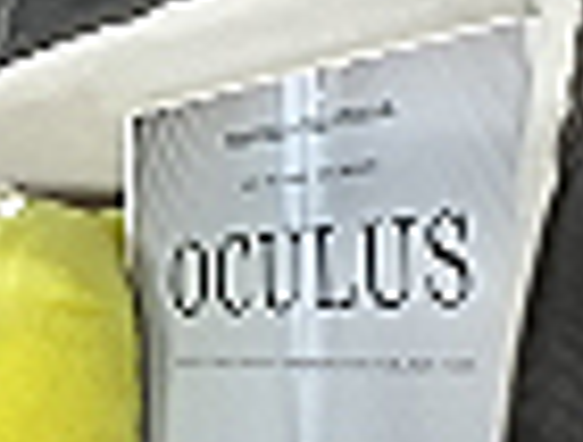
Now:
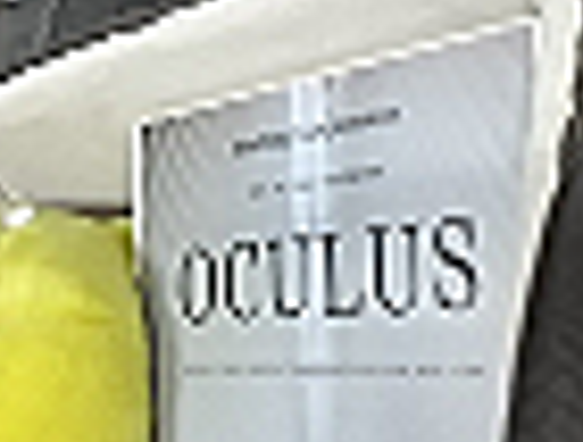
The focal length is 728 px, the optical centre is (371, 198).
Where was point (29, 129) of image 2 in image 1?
moved
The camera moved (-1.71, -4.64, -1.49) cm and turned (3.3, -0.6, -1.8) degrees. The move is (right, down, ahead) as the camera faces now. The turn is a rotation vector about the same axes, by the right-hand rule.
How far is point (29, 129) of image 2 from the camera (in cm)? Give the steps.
Match in image 1: it moved, so can't triangulate
Estimated depth ≈ 33.6 cm
